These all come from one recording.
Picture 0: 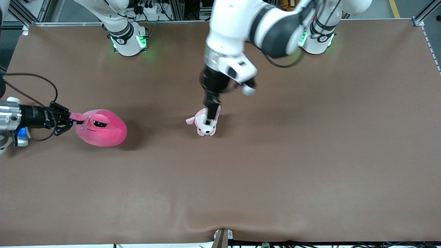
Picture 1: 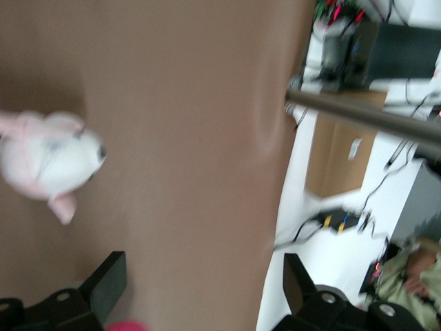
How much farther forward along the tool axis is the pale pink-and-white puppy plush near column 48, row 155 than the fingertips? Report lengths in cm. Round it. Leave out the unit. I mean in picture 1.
15
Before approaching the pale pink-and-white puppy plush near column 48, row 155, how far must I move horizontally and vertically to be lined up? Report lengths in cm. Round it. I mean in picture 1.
left 19, up 6
